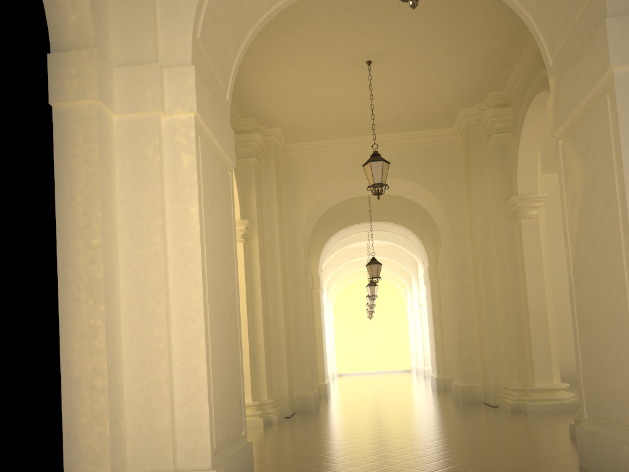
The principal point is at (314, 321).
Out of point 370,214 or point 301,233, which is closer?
point 301,233

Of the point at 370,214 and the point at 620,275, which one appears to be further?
the point at 370,214

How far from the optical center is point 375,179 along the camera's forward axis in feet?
31.2

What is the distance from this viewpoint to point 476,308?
12.7m

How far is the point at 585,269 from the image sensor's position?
17.5 feet

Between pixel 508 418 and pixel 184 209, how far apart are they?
7.36m

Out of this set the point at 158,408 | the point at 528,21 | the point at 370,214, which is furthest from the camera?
the point at 370,214

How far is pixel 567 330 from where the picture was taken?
55.5ft

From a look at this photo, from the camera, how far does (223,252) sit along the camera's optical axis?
555cm

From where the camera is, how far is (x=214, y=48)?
547 centimetres

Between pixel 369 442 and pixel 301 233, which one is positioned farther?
pixel 301 233

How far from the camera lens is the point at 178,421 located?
184 inches

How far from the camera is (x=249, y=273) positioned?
38.0ft

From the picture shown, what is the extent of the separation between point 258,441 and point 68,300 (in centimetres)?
503

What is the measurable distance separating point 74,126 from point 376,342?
3571cm

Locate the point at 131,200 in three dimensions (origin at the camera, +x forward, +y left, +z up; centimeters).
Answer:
(473, 161, 107)

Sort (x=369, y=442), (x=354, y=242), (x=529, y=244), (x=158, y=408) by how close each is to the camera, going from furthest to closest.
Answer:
(x=354, y=242) → (x=529, y=244) → (x=369, y=442) → (x=158, y=408)

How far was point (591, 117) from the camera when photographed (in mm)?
4955

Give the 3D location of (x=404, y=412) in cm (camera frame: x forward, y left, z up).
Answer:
(1178, -197, -197)

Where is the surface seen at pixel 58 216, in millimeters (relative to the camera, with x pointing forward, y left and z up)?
(4465, 2129, 873)

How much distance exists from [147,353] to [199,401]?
610 millimetres

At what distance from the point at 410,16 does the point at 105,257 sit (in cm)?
674

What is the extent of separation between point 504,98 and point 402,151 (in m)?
2.70
